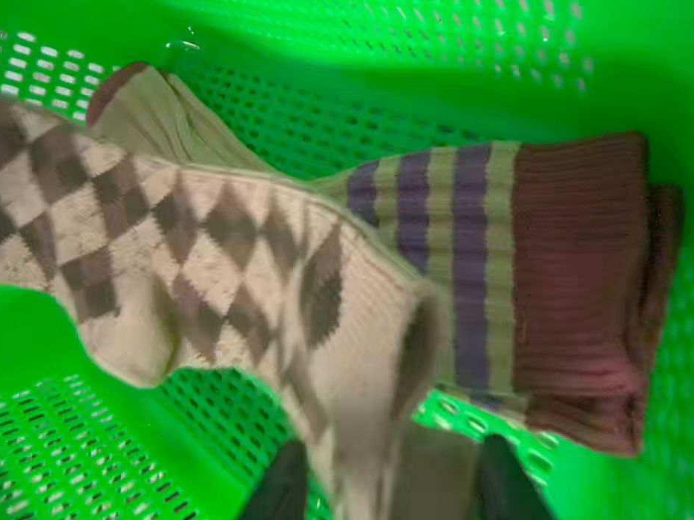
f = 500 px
- closest to cam between the point at column 646, row 56 and the point at column 458, row 393?
- The point at column 646, row 56.
- What's the camera's distance to the point at column 522, row 326? In cm, please.
- 15.0cm.
- Say the depth of the peach purple-striped socks at pixel column 569, row 281. In cm, please.
- 14.1cm.
- As seen in the photo, which lies farther from the camera: the point at column 254, row 3 or the point at column 424, row 202?
- The point at column 254, row 3.
